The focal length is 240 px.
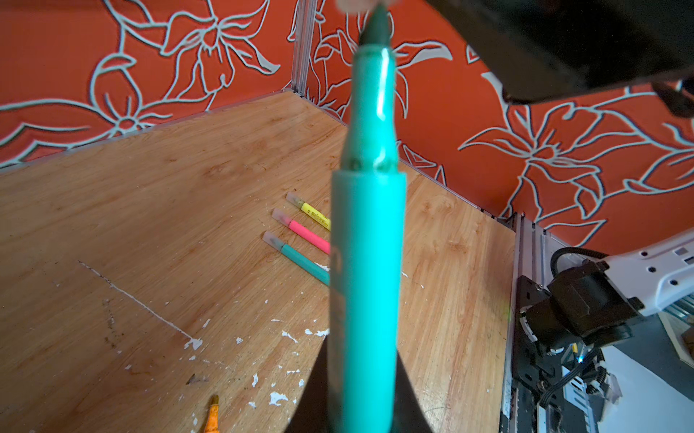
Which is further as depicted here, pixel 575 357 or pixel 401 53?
pixel 401 53

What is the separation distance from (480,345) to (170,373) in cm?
39.6

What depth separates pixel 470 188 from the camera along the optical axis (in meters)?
0.672

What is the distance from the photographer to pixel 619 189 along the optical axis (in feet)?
1.678

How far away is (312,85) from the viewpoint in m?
0.775

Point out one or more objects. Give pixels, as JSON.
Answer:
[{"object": "teal-green pen", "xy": [369, 232]}]

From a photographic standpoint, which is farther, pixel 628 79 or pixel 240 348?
pixel 240 348

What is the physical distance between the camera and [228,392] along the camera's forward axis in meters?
0.252

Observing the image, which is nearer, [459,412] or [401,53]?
[459,412]

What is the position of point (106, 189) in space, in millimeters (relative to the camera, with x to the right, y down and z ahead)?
(-365, -26, 359)

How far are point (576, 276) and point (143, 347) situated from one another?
0.529 m

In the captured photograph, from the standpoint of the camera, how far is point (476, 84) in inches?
21.73

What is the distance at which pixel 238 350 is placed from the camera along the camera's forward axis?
0.278 meters

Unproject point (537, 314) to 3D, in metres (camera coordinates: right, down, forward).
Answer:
(0.288, 0.155, 0.379)

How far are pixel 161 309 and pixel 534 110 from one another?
72.4 cm

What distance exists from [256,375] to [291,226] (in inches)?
7.69

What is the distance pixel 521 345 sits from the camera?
375 millimetres

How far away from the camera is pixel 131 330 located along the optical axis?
26.3 centimetres
